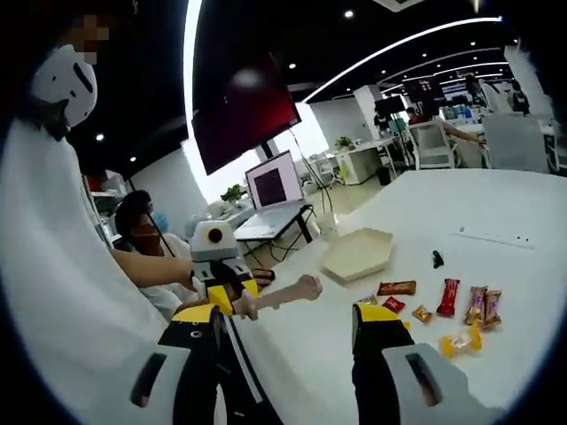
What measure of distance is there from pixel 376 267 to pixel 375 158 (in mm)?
4269

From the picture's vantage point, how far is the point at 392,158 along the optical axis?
3622 millimetres

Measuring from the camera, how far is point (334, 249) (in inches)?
21.89

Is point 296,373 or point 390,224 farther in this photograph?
point 390,224

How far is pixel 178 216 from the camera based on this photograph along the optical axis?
3.820 meters

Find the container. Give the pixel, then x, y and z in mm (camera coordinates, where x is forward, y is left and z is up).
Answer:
(357, 253), at (501, -202, -99)

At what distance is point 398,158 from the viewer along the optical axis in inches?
141.26

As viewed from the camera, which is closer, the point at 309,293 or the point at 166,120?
the point at 309,293

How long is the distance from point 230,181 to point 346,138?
291.7 cm

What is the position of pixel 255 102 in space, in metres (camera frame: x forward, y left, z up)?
(0.613, 0.119, 0.450)

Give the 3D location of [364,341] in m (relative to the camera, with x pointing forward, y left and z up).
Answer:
(0.068, -0.036, -0.057)

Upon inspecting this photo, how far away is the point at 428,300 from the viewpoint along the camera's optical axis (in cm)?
25.6

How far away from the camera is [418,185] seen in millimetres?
727

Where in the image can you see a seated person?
[142, 238]

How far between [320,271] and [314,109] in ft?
18.786

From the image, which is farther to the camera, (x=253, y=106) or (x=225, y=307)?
(x=253, y=106)

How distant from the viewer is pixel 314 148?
5098mm

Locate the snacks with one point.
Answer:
[450,298]

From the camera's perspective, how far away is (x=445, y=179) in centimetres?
63.7

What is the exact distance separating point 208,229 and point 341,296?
31.7cm
